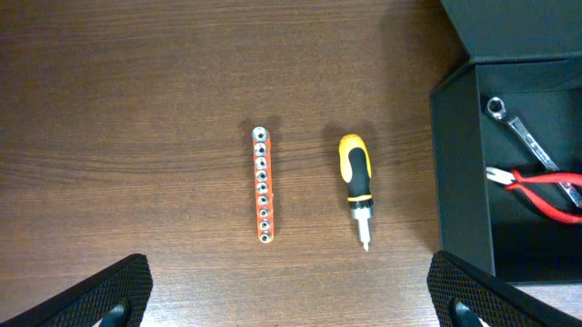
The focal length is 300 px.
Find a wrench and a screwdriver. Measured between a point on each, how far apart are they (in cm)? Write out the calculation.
Wrench: at (496, 110), depth ≈ 31.2 cm
Screwdriver: at (355, 158), depth ≈ 28.9 cm
Difference across the image ≈ 16.5 cm
Depth difference = 31.2 − 28.9 = 2.3 cm
Distance = √(difference across the image² + depth difference²) = √(16.5² + 2.3²) = 16.7 cm
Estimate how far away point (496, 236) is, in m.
0.304
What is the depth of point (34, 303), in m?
0.323
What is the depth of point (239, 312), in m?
0.312
